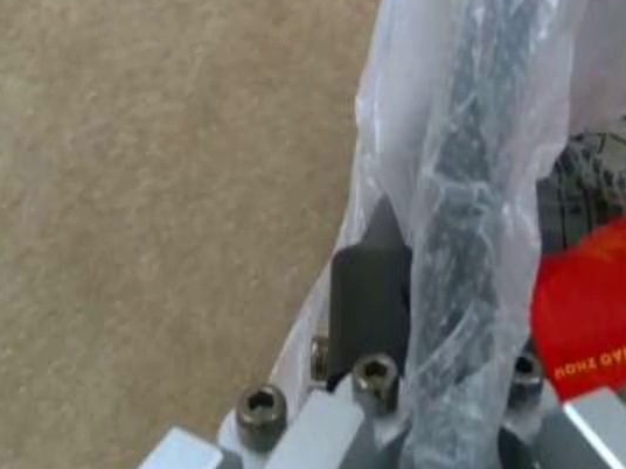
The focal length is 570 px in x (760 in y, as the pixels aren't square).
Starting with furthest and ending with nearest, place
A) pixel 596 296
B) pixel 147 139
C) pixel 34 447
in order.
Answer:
pixel 147 139 > pixel 34 447 > pixel 596 296

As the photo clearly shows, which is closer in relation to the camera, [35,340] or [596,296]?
[596,296]

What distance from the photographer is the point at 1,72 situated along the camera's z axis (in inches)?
16.52

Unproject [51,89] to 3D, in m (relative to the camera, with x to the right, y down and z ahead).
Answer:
(-0.186, -0.078, 0.421)

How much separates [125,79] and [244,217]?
0.117 meters

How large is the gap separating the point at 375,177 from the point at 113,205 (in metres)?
0.306

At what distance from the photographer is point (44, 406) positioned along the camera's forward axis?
1.202 feet

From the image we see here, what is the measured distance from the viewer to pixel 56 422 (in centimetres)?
36.5

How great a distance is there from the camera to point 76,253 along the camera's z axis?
1.288 ft

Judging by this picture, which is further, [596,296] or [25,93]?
[25,93]

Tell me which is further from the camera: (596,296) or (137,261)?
(137,261)

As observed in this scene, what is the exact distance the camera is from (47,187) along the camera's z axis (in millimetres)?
402

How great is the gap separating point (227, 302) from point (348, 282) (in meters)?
0.289

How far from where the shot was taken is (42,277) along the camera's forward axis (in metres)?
0.386

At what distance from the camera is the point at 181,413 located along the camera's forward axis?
1.247 ft

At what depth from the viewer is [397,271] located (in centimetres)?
12.2

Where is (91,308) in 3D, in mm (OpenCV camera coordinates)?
(-145, 37, 385)

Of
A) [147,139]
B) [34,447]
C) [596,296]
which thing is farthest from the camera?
[147,139]

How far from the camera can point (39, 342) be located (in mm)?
376

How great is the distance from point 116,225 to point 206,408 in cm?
11.3

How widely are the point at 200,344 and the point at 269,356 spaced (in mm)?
48

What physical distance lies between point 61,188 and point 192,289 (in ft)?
0.341

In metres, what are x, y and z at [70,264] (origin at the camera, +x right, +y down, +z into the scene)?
(-0.161, 0.015, 0.390)
